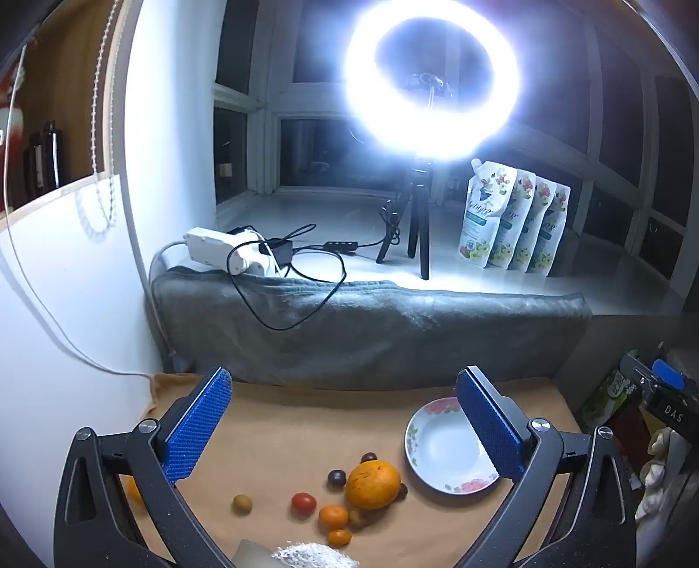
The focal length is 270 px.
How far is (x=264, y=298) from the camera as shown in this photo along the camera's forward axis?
0.362 meters

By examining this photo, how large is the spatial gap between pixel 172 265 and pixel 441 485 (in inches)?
22.15

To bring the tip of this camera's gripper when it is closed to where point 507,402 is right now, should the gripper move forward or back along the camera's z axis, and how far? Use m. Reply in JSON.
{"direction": "back", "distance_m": 0.056}

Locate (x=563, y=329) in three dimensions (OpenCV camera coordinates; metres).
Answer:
(0.425, 0.077, 0.386)

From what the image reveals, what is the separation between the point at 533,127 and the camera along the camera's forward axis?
2.712ft

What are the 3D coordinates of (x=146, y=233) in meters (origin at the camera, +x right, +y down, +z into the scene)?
(-0.326, -0.093, 0.350)

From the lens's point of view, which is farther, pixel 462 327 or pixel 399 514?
pixel 462 327

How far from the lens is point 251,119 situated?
82.4 cm

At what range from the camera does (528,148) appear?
862mm

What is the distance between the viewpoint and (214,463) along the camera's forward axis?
0.307 m

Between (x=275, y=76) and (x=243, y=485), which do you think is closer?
(x=243, y=485)

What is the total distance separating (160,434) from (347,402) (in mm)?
407

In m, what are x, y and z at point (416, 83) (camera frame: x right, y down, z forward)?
(0.117, -0.332, 0.328)

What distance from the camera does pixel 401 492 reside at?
0.939ft

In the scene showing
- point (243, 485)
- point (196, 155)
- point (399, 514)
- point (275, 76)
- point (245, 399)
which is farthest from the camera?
point (275, 76)

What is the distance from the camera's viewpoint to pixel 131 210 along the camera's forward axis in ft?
0.988

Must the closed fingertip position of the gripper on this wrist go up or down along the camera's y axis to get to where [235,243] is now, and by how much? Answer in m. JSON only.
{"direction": "up", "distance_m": 0.099}

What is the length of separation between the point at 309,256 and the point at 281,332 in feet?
0.600

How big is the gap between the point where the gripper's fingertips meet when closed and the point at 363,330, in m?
0.251

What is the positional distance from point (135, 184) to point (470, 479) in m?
0.676

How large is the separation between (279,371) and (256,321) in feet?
0.295

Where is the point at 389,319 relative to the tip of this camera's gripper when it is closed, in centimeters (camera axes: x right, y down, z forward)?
(6.4, 0.7, 24.1)

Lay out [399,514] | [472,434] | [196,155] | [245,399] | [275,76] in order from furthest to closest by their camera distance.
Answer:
1. [275,76]
2. [196,155]
3. [245,399]
4. [472,434]
5. [399,514]

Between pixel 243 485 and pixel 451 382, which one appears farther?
pixel 451 382

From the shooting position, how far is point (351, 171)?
1040mm

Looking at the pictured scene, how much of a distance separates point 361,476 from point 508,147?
1.249m

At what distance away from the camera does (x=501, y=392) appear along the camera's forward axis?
434 millimetres
